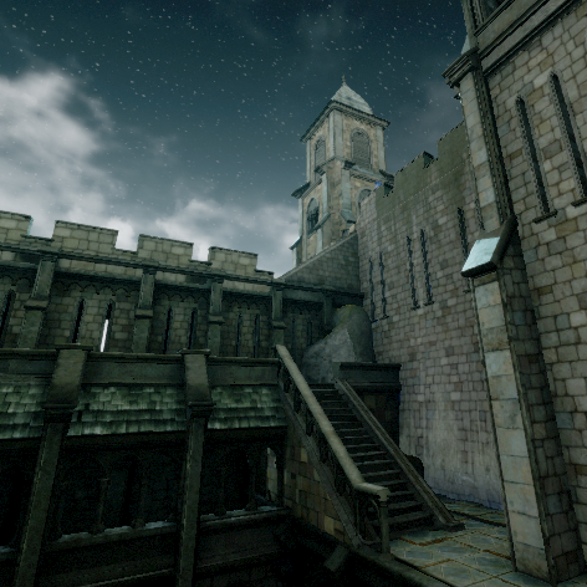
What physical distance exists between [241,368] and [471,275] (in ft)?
29.2

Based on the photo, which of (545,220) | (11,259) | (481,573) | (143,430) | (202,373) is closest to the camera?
(481,573)

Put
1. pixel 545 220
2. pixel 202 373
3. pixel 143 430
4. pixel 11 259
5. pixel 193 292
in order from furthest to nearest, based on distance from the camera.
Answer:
pixel 193 292 → pixel 11 259 → pixel 202 373 → pixel 143 430 → pixel 545 220

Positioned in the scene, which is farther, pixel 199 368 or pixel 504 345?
pixel 199 368

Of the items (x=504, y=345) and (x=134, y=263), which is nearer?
(x=504, y=345)

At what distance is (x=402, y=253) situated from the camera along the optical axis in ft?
61.8

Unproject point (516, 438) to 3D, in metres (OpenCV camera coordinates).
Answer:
(4.55, 2.92, 7.96)

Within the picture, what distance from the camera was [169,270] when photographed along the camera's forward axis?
57.6ft

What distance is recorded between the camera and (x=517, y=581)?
7.39 meters

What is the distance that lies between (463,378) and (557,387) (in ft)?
20.3

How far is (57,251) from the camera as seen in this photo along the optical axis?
15627mm

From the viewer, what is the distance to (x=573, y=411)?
7912 millimetres

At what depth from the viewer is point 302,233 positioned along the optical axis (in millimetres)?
31510

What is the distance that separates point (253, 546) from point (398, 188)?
1601 cm

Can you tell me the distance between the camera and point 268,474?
14.8m

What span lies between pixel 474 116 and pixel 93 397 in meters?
13.5

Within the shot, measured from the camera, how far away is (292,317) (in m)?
19.8

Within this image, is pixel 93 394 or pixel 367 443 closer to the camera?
pixel 93 394

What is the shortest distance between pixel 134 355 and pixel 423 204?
1332 cm

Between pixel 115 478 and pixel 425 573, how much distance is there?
36.2 ft

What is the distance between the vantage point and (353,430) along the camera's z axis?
1371cm

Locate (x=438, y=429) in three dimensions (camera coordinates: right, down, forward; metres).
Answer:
(5.49, 5.06, 14.97)

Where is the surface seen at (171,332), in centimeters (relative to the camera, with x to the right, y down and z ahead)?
(-500, 154, 1730)
